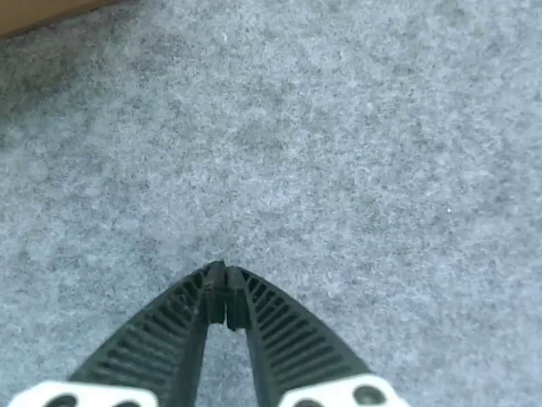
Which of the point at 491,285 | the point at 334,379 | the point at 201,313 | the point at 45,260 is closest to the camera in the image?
the point at 334,379

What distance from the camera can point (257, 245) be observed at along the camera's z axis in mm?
140

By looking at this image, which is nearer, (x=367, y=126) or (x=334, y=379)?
(x=334, y=379)

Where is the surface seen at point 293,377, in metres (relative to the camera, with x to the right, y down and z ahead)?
(0.003, 0.037, 0.081)

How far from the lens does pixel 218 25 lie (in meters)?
0.154

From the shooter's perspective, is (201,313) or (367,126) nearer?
(201,313)

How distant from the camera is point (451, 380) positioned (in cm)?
12.4

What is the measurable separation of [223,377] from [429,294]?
2.97 inches

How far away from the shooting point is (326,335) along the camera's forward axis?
9.1 centimetres

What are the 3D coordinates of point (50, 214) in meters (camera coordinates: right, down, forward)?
(-0.091, 0.004, 0.155)

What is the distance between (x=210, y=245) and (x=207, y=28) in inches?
3.42

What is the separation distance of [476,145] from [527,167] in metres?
0.018

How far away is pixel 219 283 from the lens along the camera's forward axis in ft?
0.370

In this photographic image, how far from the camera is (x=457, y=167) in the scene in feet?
0.435

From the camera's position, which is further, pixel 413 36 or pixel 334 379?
pixel 413 36

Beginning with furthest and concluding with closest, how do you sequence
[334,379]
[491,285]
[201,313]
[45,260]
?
[45,260] → [491,285] → [201,313] → [334,379]

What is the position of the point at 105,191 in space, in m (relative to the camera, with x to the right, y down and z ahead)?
(-0.068, -0.005, 0.152)

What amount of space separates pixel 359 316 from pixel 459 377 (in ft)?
0.118

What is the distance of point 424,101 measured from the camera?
5.41 inches

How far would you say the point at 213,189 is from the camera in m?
0.145

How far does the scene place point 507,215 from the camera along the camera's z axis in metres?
0.128

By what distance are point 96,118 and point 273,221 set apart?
0.085 meters
